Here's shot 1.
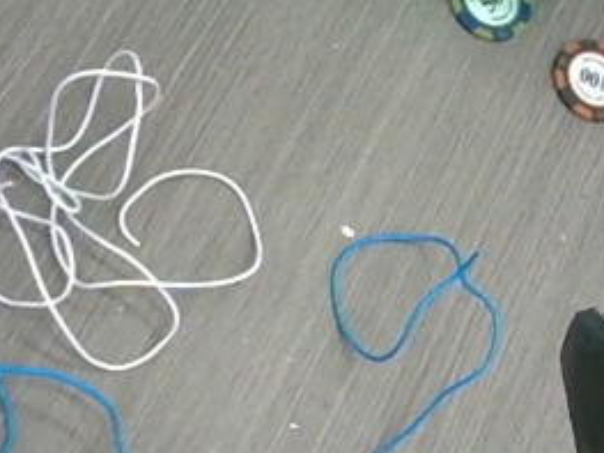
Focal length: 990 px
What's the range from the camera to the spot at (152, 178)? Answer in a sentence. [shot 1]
It's roughly 389 millimetres from the lens.
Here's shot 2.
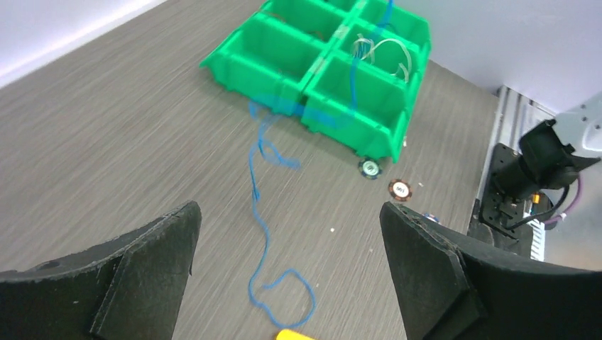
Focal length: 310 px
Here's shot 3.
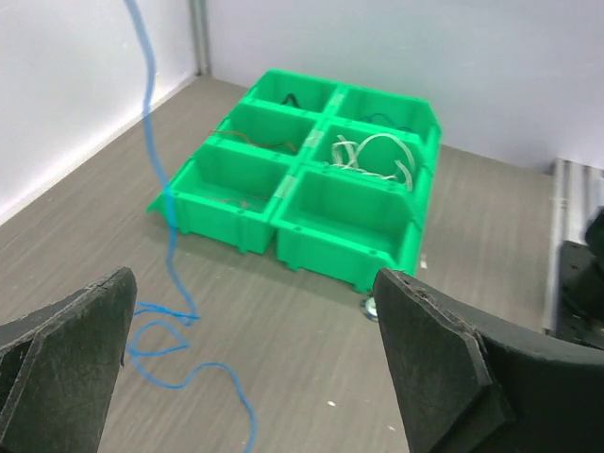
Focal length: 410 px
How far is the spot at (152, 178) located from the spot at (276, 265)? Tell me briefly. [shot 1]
approx 59 millimetres
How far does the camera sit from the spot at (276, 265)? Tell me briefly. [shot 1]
About 392 millimetres from the camera.
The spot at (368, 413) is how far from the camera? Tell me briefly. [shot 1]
Depth: 386 millimetres.
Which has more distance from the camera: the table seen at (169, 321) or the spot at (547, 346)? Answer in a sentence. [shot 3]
The table seen at (169, 321) lies farther out.
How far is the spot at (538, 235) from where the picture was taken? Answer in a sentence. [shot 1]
The depth is 427 millimetres.
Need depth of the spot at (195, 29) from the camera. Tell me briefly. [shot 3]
Depth: 840 millimetres.
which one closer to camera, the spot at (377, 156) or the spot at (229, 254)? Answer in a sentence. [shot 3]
It's the spot at (229, 254).
